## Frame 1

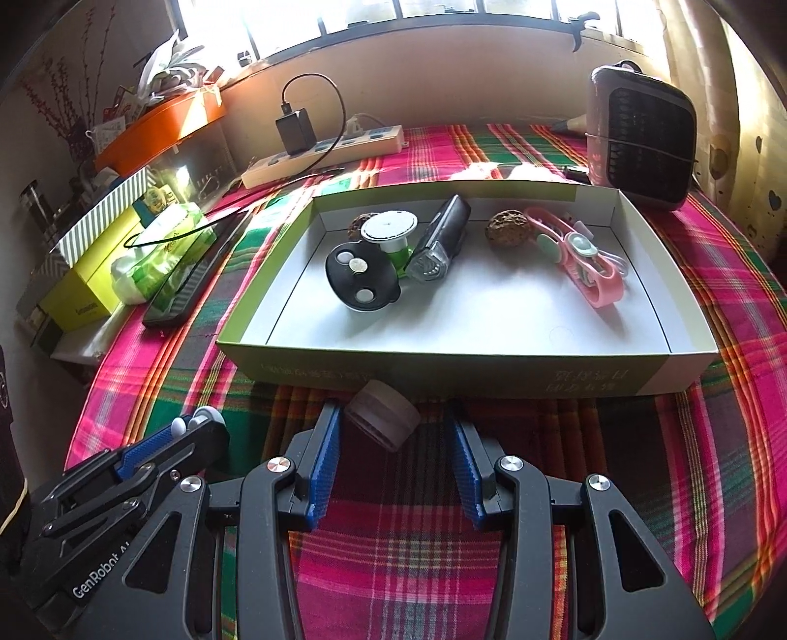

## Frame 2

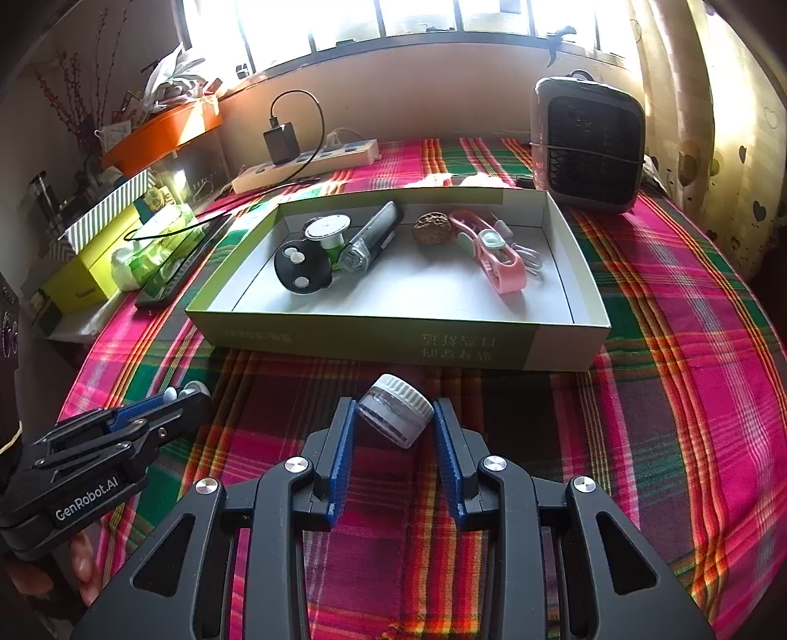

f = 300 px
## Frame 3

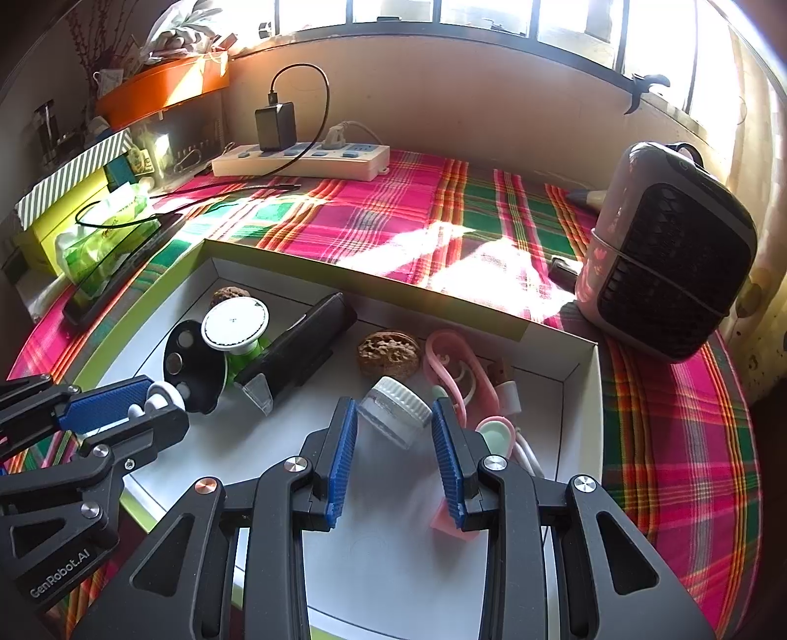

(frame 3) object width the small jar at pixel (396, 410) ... 3 cm
